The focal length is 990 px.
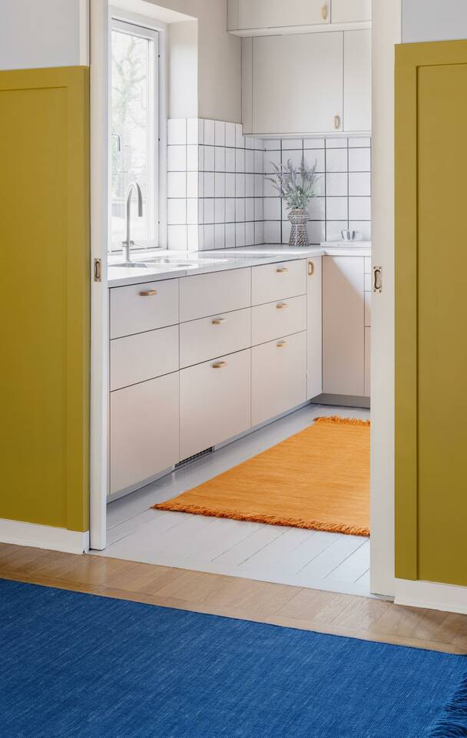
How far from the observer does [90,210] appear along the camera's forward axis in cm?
329

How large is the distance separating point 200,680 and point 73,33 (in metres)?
2.09

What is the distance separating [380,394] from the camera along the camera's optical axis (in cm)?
295

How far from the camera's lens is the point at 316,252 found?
18.6ft

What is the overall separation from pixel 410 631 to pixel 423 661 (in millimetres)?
189

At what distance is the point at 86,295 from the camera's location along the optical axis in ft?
10.9

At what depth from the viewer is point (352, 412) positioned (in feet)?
19.0

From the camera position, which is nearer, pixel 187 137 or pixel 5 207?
pixel 5 207

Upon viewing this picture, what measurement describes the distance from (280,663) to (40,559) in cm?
111

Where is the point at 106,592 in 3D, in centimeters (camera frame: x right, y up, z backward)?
(-39, -68, -302)

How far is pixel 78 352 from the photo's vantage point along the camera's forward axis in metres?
3.33

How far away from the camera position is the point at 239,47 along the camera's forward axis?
19.2ft

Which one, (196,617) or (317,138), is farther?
(317,138)

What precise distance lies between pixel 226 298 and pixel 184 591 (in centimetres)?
186

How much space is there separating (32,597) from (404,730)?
1261 millimetres

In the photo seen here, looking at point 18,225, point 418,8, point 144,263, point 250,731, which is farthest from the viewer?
point 144,263

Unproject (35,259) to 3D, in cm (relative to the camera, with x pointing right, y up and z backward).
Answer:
(-68, 37, -339)

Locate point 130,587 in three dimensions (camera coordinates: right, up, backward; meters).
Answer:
(-0.32, -0.67, -3.06)

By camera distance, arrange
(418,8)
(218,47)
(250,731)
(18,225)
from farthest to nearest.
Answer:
(218,47)
(18,225)
(418,8)
(250,731)

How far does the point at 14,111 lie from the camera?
3.39 meters

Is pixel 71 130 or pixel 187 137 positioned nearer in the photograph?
pixel 71 130

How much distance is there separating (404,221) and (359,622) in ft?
3.77

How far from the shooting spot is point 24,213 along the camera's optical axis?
11.1ft
